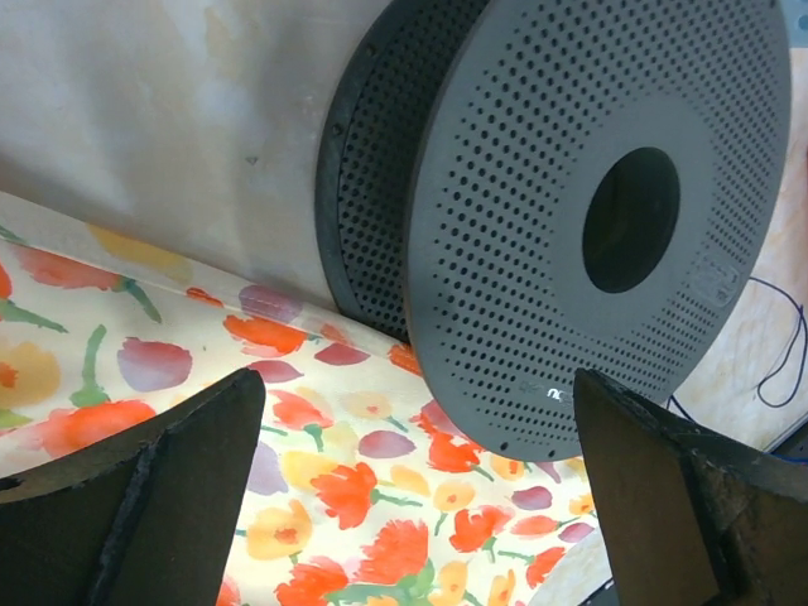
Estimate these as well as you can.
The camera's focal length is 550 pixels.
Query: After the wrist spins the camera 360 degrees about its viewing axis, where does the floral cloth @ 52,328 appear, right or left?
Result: left
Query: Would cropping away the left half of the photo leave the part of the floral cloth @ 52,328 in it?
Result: no
